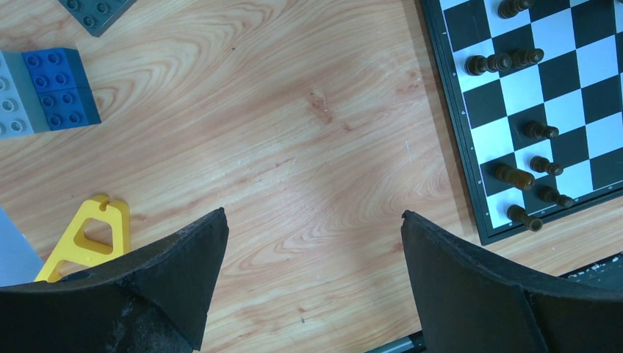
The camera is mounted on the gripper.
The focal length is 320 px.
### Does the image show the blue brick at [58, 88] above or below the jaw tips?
Above

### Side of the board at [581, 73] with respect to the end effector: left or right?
Right

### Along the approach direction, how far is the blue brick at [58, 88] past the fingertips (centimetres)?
Around 14.4 centimetres

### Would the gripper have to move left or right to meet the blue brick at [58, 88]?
Left

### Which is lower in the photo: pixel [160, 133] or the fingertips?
The fingertips

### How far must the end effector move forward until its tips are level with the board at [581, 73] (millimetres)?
Around 174 millimetres

